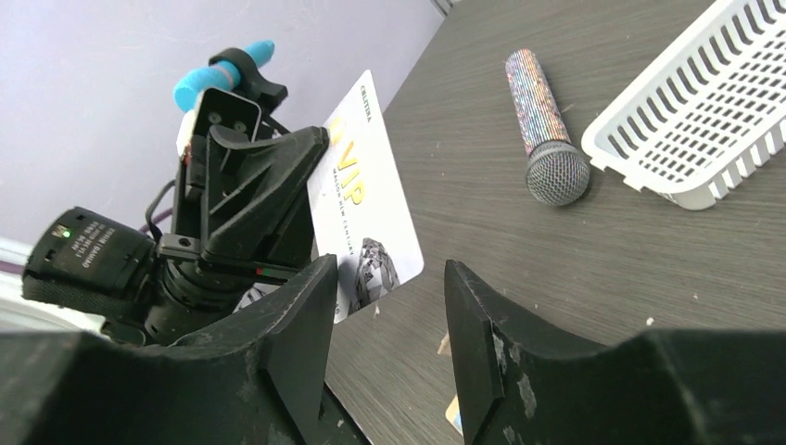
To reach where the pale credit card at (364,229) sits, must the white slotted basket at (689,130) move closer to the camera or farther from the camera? closer
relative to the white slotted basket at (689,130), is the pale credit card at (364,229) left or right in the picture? left
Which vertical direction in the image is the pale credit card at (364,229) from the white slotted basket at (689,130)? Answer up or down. down
